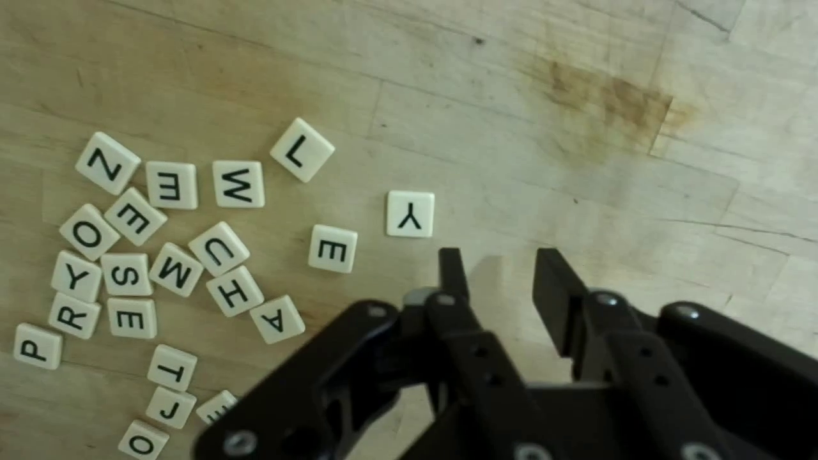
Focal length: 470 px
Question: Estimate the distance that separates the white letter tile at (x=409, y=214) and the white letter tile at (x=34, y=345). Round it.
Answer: 18 centimetres

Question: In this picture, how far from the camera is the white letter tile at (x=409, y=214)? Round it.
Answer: 19 centimetres

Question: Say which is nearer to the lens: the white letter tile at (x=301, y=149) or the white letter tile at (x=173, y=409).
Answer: the white letter tile at (x=301, y=149)

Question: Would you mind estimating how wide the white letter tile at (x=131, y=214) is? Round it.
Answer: 2 centimetres

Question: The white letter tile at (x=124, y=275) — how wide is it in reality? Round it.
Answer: 2 centimetres

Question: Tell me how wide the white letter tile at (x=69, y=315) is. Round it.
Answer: 2 centimetres

